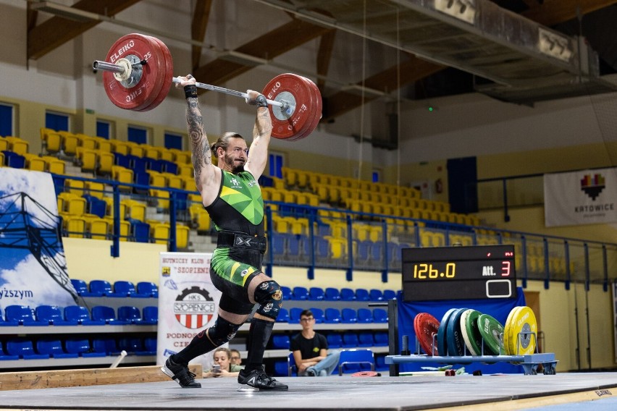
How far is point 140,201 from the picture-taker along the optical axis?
12359mm

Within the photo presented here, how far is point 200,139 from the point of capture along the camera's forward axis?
5344 mm

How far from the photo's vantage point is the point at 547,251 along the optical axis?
1978 centimetres

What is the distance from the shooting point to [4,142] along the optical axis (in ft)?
50.6

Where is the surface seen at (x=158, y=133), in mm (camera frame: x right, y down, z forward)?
(-3397, -1637, 20312)

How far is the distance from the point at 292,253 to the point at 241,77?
8.80 metres

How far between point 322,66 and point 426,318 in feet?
51.6

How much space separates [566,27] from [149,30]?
36.6ft

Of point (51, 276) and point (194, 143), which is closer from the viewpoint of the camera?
point (194, 143)

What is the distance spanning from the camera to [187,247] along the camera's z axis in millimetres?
12688

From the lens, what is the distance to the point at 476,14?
54.3 feet

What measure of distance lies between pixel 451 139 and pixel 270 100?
20552 mm

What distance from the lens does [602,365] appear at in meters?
21.2

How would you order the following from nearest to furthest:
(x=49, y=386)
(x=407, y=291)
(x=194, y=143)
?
(x=194, y=143)
(x=49, y=386)
(x=407, y=291)

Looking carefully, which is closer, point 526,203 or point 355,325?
point 355,325

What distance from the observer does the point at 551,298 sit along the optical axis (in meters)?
19.9

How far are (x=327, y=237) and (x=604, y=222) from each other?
10759 millimetres

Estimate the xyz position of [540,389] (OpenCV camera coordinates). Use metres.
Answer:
(1.25, 1.00, 4.83)

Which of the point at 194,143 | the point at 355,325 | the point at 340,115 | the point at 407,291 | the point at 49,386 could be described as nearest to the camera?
the point at 194,143

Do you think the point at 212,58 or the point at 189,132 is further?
the point at 212,58

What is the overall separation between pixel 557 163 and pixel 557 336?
6.01 metres

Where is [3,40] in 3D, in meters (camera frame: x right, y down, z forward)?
(-6.00, -3.25, 17.56)

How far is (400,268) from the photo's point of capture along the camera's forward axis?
16.3m
